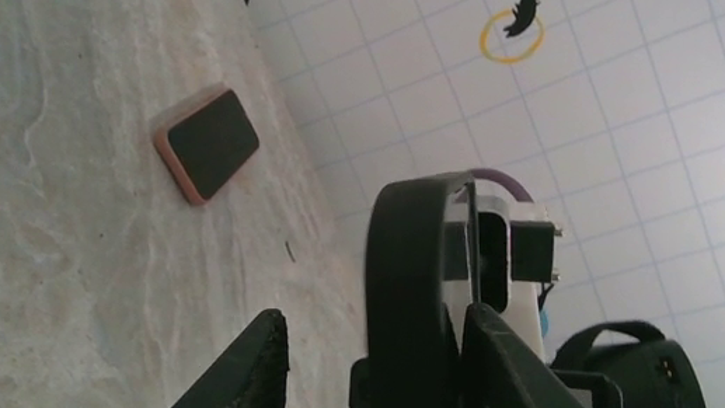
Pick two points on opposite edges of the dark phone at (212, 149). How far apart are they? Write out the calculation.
Actual size ≈ 6.9 cm
Edges: (191, 112), (229, 178)
Size in the image = √((229 − 191)² + (178 − 112)²) = 76 px
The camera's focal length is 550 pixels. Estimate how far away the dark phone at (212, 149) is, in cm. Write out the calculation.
Depth = focal length × actual size / size in the image = 550 × 6.9 / 76 = 49.9 cm
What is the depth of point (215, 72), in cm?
58.1
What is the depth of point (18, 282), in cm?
31.0
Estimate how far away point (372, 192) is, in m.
0.80
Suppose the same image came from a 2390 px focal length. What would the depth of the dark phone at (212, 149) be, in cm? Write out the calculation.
Depth = focal length × actual size / size in the image = 2390 × 6.9 / 76 = 217.0 cm
